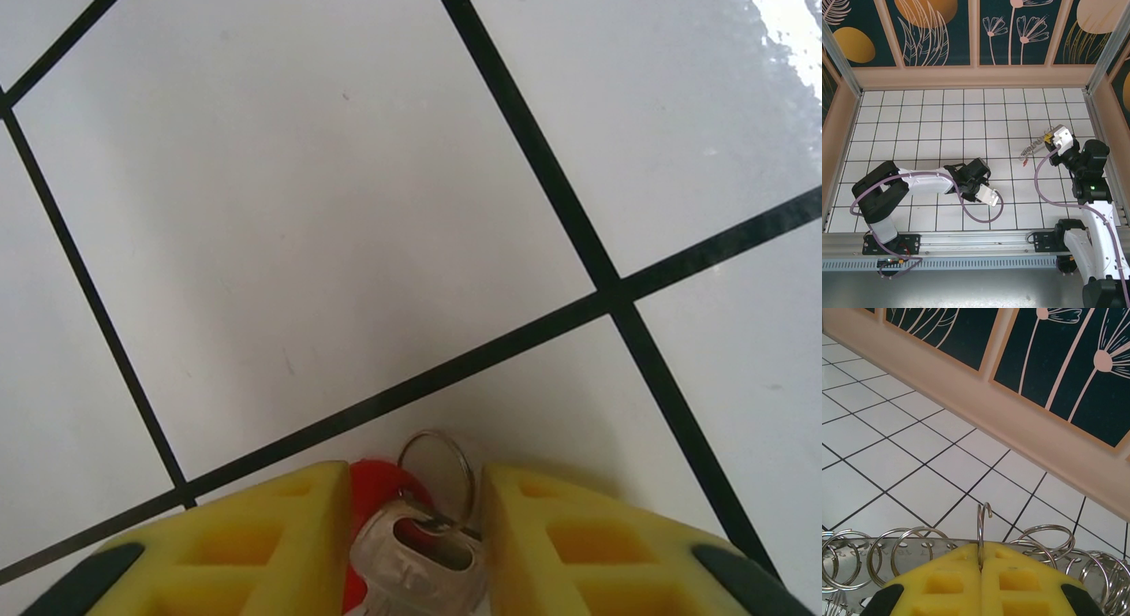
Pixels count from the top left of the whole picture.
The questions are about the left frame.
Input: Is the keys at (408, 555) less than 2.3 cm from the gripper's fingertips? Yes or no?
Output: yes
